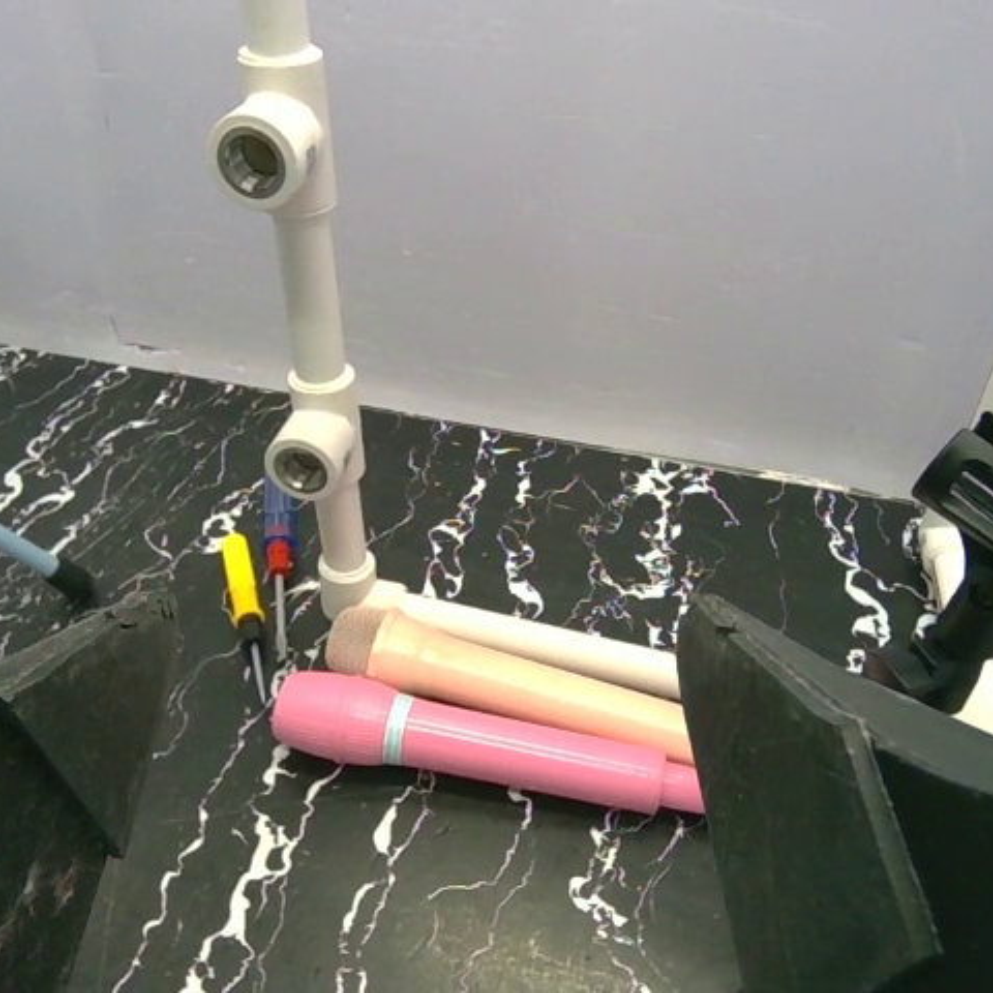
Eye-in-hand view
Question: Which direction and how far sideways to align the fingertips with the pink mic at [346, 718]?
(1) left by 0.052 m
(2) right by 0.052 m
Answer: 1

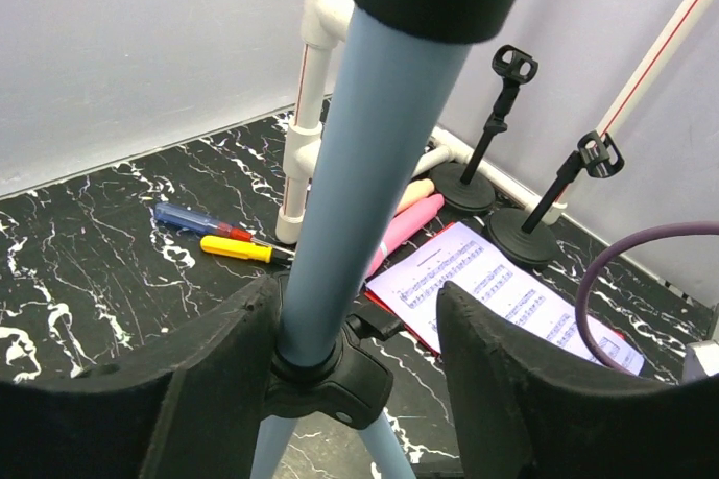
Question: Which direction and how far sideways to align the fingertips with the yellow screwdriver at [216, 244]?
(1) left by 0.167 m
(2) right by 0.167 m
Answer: 1

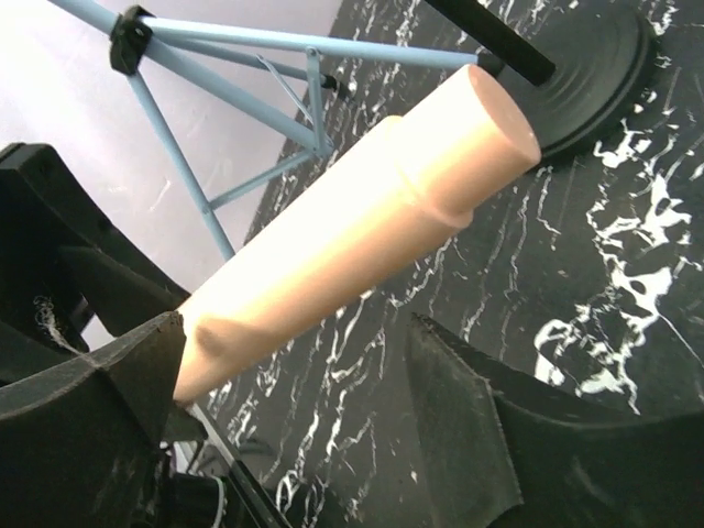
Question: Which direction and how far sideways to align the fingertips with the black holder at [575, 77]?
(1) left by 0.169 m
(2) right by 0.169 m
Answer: 2

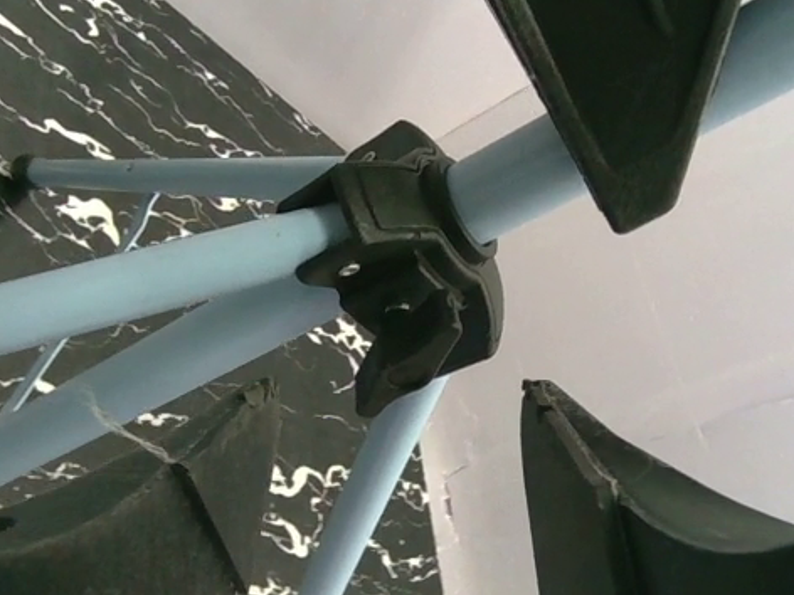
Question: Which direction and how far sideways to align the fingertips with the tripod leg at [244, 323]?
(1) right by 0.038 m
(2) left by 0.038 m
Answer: 2

